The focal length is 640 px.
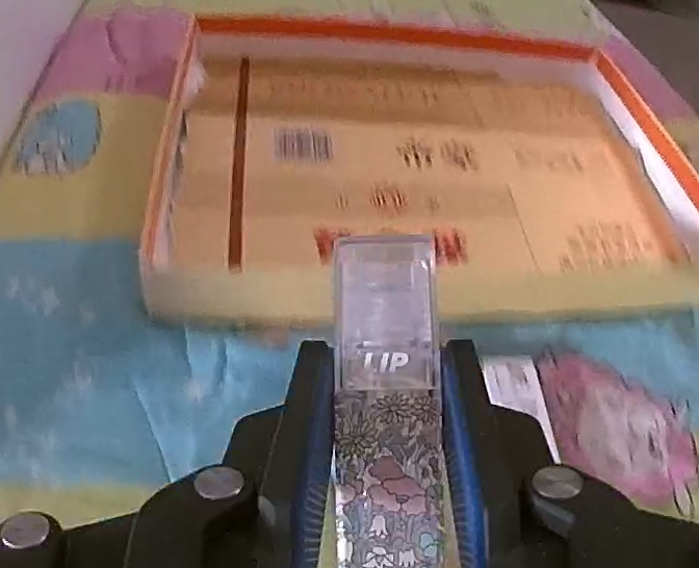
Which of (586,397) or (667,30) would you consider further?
(667,30)

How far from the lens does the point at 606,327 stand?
0.951 ft

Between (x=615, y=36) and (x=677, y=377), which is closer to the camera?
(x=677, y=377)

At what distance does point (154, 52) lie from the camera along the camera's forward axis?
408 millimetres

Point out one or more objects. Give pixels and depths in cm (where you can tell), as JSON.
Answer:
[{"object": "cartoon-print tablecloth", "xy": [63, 405], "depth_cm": 23.0}, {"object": "orange-rimmed tray", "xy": [668, 134]}, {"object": "clear lip-gloss tube", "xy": [386, 446]}]

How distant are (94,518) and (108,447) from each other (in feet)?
0.096

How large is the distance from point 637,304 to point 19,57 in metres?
0.386

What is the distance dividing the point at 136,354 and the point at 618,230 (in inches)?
10.21

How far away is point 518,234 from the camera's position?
32.5cm

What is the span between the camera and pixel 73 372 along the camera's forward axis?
0.240 meters

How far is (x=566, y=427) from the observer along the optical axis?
253 millimetres

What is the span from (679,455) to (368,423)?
0.658 ft

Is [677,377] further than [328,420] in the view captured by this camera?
Yes

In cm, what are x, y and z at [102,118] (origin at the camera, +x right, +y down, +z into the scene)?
(-14.9, -9.5, 35.4)

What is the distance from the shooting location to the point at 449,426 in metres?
0.103

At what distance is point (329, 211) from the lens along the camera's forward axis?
31.8 centimetres

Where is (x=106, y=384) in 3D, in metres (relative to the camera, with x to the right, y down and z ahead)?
(-0.096, 0.042, 0.240)

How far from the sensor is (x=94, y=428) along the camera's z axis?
0.742 ft
